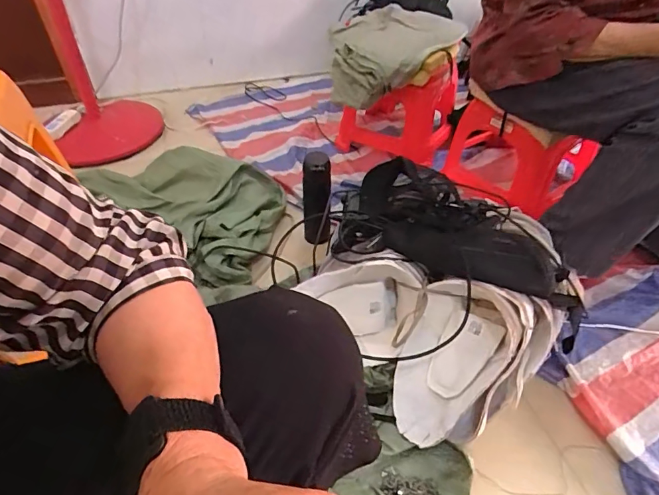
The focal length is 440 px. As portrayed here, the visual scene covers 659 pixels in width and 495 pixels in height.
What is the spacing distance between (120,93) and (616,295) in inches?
72.11

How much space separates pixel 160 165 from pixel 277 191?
1.046 feet

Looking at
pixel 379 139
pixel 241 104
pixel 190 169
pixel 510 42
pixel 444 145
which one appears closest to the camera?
pixel 510 42

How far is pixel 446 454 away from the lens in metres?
0.694

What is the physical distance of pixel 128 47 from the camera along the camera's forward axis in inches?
67.21

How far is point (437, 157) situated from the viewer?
139.1 cm

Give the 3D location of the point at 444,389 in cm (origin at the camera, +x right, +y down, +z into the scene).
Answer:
(18.5, 22.9, 71.3)

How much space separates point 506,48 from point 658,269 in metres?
0.591

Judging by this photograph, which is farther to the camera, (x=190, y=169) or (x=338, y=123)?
(x=338, y=123)

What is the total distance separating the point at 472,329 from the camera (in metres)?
0.733

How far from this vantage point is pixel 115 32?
4.935 feet

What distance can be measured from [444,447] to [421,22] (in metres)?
1.247

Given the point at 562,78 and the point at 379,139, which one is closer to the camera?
the point at 562,78

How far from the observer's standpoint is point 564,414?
749mm

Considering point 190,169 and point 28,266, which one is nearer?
point 28,266

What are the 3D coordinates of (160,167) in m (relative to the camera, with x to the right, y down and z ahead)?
(-0.451, -0.212, 1.147)

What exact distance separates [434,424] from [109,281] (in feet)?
1.895

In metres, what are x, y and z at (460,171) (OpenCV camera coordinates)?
(0.397, -0.229, 1.337)

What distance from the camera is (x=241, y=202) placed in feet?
3.667

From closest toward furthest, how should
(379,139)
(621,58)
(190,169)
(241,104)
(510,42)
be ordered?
(621,58), (510,42), (190,169), (379,139), (241,104)

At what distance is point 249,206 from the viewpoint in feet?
3.655

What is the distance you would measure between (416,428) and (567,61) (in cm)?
67.5

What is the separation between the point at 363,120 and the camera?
1.691 m
